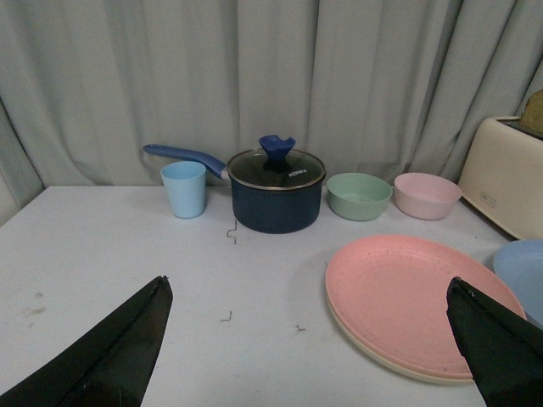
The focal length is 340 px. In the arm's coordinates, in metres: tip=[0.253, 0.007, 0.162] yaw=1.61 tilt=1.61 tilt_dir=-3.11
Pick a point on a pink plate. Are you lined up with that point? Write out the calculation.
Pink plate: pixel (420, 292)
Where the gripper would land if it went straight down: below the picture
Gap right in the picture ≈ 0.195 m
Gap up in the picture ≈ 0.257 m
Picture right, in the arm's axes = (cos(yaw), sin(yaw)) = (cos(1.61), sin(1.61)) = (-0.039, 0.999)
Picture up, in the arm's axes = (-sin(yaw), cos(yaw)) = (-0.999, -0.039)
Move = gap right × picture right + gap up × picture up = 0.195 × (-0.039, 0.999) + 0.257 × (-0.999, -0.039) = (-0.264, 0.185) m
Target = tip + move = (0.253, 0.007) + (-0.264, 0.185) = (-0.011, 0.192) m
Length of the move = √((-0.264)² + 0.185²) = 0.322 m
Lined up (within 0.02 m)? 0.322 ≥ 0.02, so no
